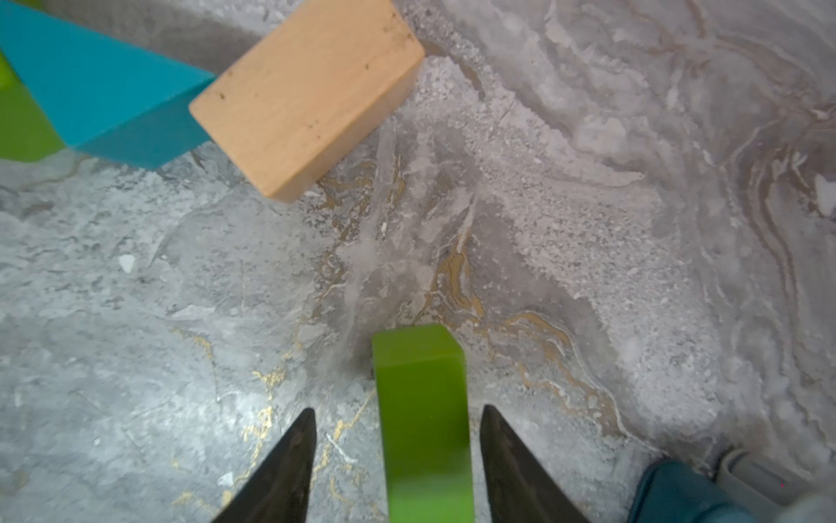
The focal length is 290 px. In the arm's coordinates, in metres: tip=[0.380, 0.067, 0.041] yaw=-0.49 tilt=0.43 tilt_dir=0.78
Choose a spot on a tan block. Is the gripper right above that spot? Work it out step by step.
Tan block: pixel (323, 79)
Going straight down, the gripper lands at: (403, 424)
Offset right in the picture ≈ -0.024 m
Offset up in the picture ≈ 0.097 m
Picture right, in the arm's axes = (cos(yaw), sin(yaw)) = (cos(-0.49), sin(-0.49)) = (0.882, -0.471)
Picture up, in the arm's axes = (-sin(yaw), cos(yaw)) = (0.471, 0.882)
Move = offset right × picture right + offset up × picture up = -0.024 × (0.882, -0.471) + 0.097 × (0.471, 0.882) = (0.025, 0.097) m
Target = tip + move = (0.380, 0.067) + (0.025, 0.097) = (0.405, 0.164) m
Length of the move = √(0.025² + 0.097²) = 0.100 m
Lined up (within 0.02 m)? 0.100 ≥ 0.02, so no
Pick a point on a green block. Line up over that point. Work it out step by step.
Green block: pixel (419, 356)
Going straight down, the gripper lands at: (403, 424)
Offset right in the picture ≈ 0.004 m
Offset up in the picture ≈ 0.022 m
Picture right, in the arm's axes = (cos(yaw), sin(yaw)) = (cos(-0.49), sin(-0.49)) = (0.882, -0.471)
Picture up, in the arm's axes = (-sin(yaw), cos(yaw)) = (0.471, 0.882)
Move = offset right × picture right + offset up × picture up = 0.004 × (0.882, -0.471) + 0.022 × (0.471, 0.882) = (0.014, 0.018) m
Target = tip + move = (0.380, 0.067) + (0.014, 0.018) = (0.394, 0.085) m
Length of the move = √(0.014² + 0.018²) = 0.023 m
Already lined up (within 0.02 m)? 0.023 ≥ 0.02, so no
